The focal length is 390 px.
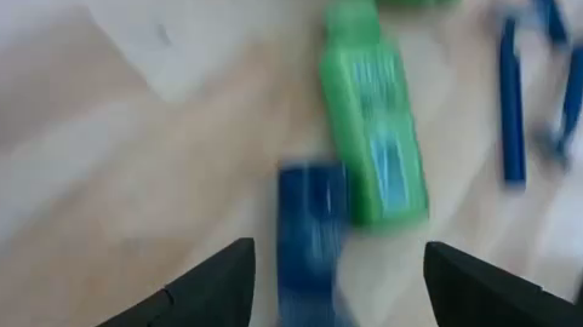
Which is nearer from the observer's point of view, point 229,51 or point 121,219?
point 121,219

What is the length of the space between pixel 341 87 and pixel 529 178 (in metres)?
0.173

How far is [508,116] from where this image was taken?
238 millimetres

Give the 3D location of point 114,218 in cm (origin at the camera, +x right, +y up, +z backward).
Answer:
(-5.8, -1.8, -12.9)

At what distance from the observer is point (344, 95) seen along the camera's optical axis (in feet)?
0.507

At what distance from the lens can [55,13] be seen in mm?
127

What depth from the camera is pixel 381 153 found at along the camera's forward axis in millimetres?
154

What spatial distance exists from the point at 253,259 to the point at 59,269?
6.3 centimetres

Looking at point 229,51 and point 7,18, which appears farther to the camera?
point 229,51

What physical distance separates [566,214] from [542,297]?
254 millimetres

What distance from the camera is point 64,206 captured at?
12.2 cm

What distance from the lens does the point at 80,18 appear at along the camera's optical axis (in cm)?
13.1

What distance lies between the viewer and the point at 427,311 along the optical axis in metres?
0.194

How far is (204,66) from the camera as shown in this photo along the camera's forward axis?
0.150m

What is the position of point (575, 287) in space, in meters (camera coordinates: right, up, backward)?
(0.205, -0.090, -0.269)

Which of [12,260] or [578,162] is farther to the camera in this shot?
[578,162]

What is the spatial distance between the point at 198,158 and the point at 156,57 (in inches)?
1.49

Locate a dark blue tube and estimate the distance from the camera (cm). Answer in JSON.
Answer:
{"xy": [310, 225], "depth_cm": 13.4}
